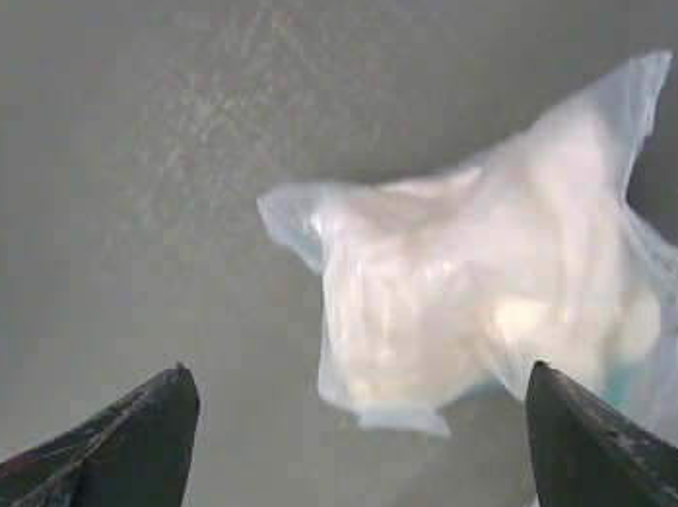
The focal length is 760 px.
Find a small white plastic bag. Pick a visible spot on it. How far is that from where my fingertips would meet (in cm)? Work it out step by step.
Where the fingertips would meet: at (361, 386), depth ≈ 14.9 cm
Small white plastic bag: at (508, 261), depth ≈ 17.1 cm
Forward = object depth - fingertip depth = 17.1 - 14.9 = 2.2 cm
Right of the fingertips ≈ 3.2 cm
Down from the fingertips ≈ -2.5 cm
Straight-line distance = √(forward² + right² + down²) = √(2.2² + 3.2² + (-2.5)²) = 4.6 cm
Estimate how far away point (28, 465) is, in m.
0.095
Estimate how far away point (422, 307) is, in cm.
17.6
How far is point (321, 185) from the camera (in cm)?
21.4
